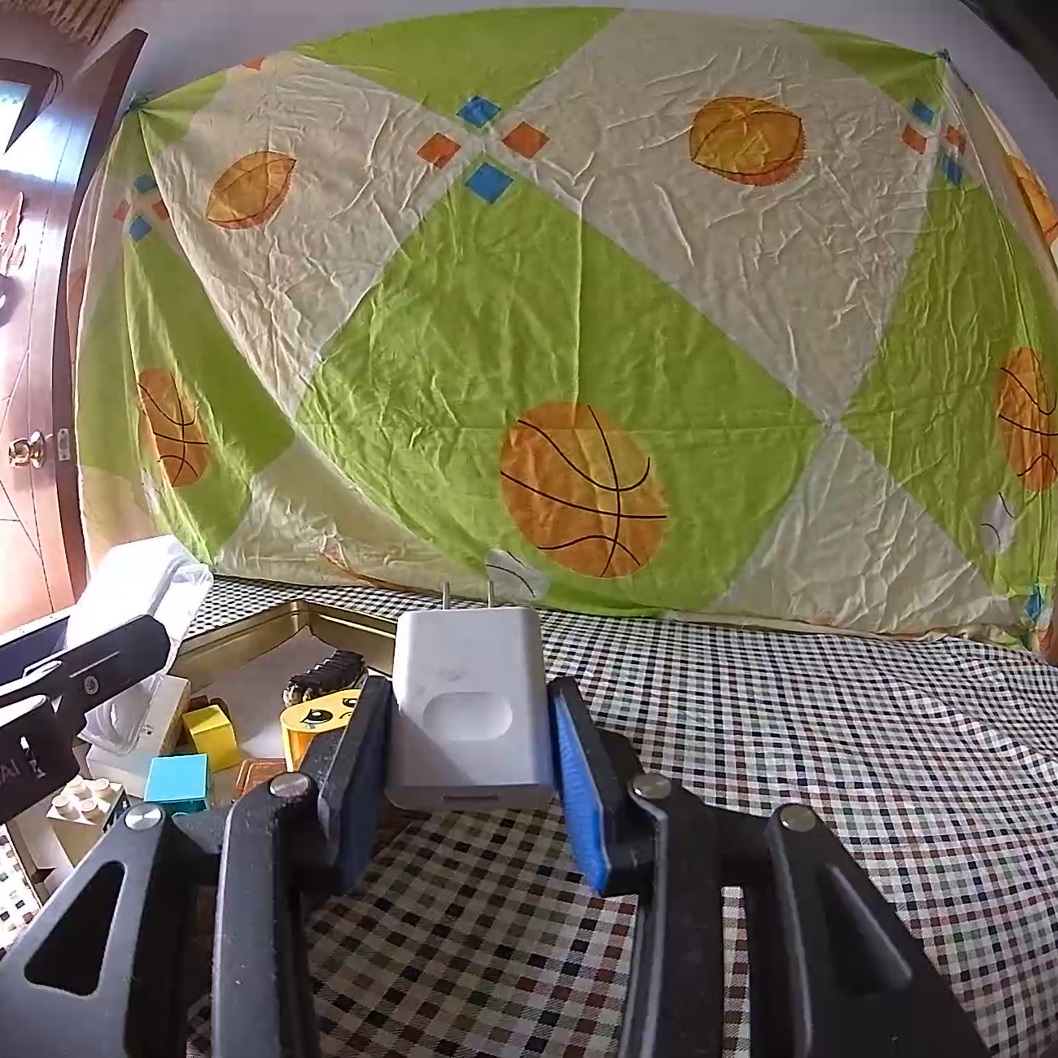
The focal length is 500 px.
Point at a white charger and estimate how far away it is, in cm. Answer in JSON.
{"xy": [471, 725], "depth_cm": 10.6}
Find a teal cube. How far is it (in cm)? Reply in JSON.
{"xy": [177, 780], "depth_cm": 19.1}
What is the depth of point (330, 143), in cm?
40.9
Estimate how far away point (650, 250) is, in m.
0.37
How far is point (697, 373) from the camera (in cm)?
38.5
